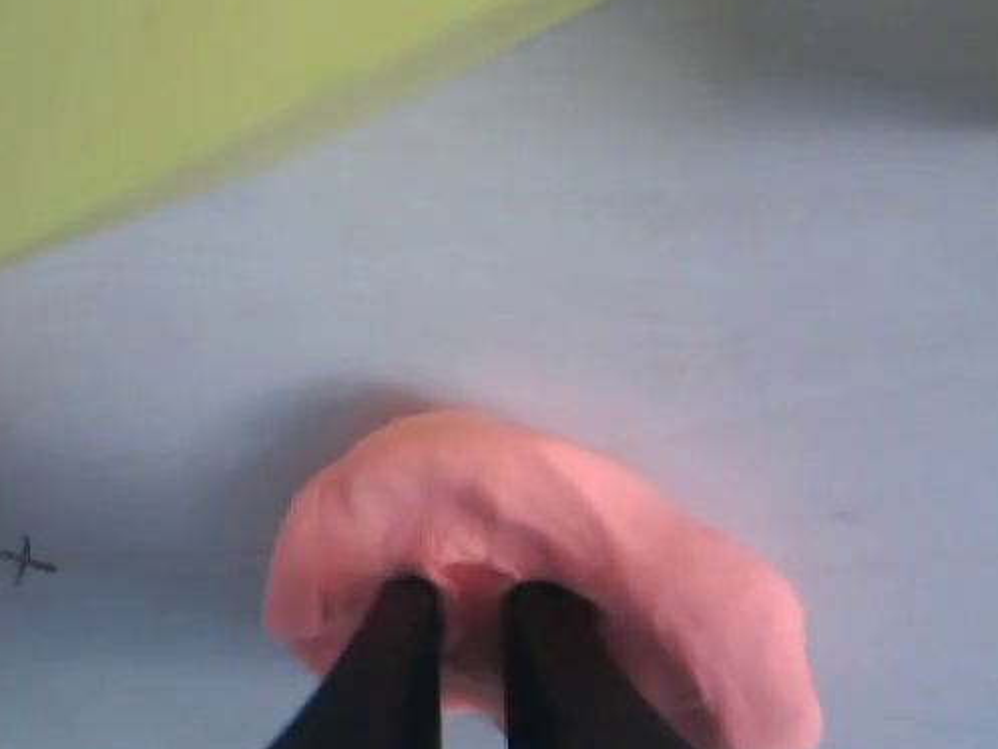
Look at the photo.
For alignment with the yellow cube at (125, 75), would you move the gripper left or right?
The answer is left.

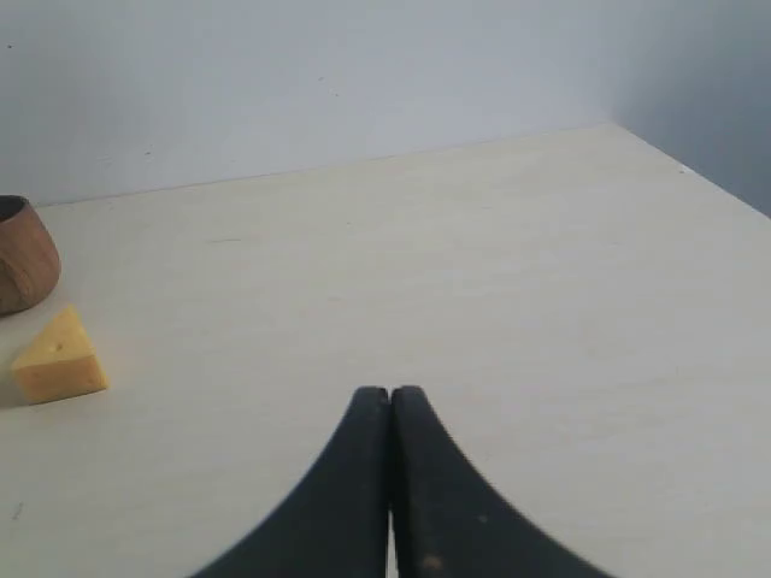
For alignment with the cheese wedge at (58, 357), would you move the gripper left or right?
The answer is left.

